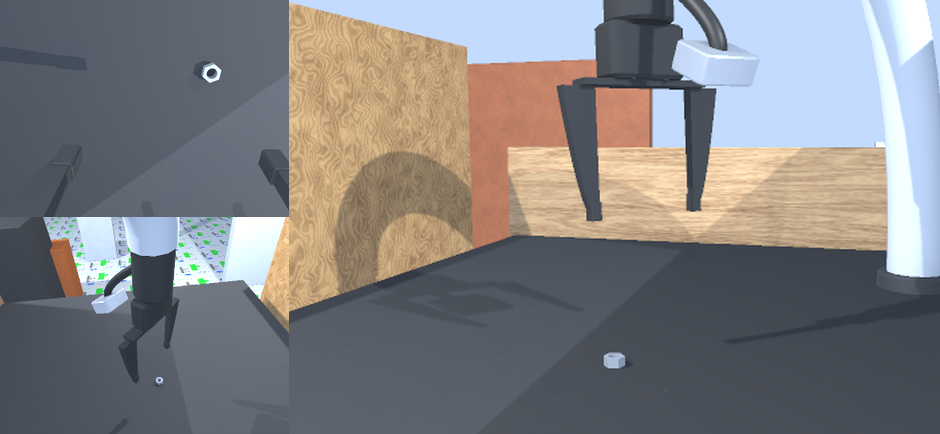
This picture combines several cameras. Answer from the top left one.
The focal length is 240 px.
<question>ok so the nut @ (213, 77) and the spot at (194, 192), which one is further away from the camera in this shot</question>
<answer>The spot at (194, 192)</answer>
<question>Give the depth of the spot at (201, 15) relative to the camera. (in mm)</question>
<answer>About 221 millimeters</answer>
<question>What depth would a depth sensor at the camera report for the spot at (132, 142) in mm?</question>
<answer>About 277 millimeters</answer>
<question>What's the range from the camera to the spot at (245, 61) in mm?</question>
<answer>About 234 millimeters</answer>
